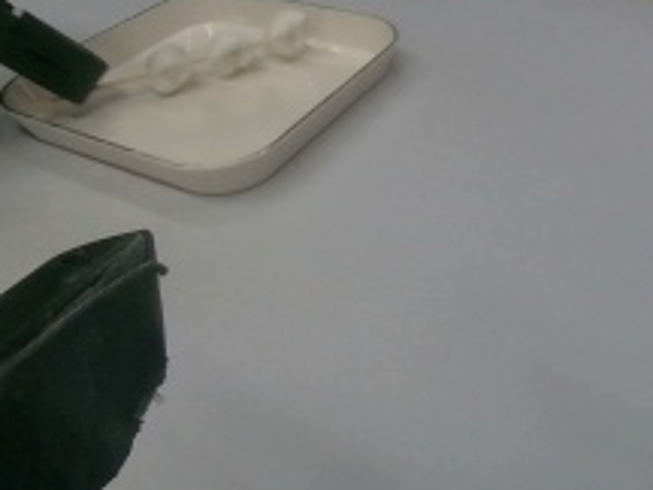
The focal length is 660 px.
<question>Is the point at (624, 186) further away from the camera than the tray located at (358, 77)? True or false?</question>
<answer>false</answer>
<question>Farther one, the point at (454, 210) or the point at (107, 116)?</question>
<answer>the point at (107, 116)</answer>
<question>Estimate the distance from the camera to the point at (358, 382).</question>
<answer>approximately 195 mm</answer>
<question>From the camera, how far is the point at (201, 467)?</question>
<answer>approximately 183 mm</answer>
<question>closer to camera: the point at (55, 40) or the point at (297, 361)?</question>
<answer>the point at (297, 361)</answer>
<question>The point at (624, 186) from the tray located at (358, 77), distance?</question>
<answer>approximately 127 mm</answer>
